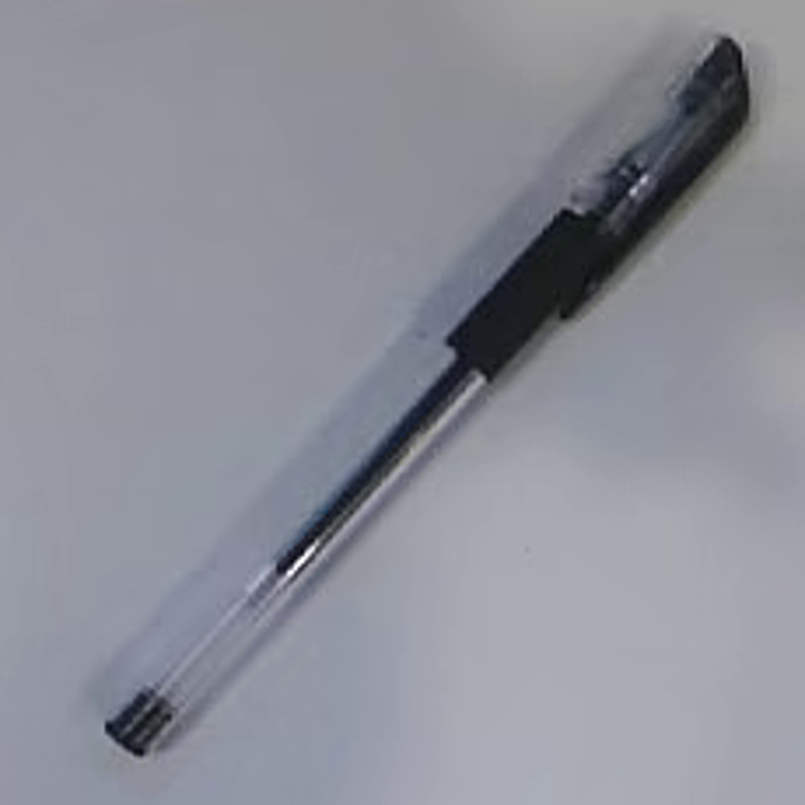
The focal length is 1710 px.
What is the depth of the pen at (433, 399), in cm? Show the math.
True size ≈ 14.8 cm
Edge pixels: (114, 741), (745, 66)
Size in pixels = √((745 - 114)² + (741 - 66)²) = 924 px
Distance = focal length × true size / size in pixels = 1710 × 14.8 / 924 = 27.4 cm
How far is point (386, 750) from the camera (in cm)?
28.3
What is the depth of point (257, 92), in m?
0.28
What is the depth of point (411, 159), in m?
0.28
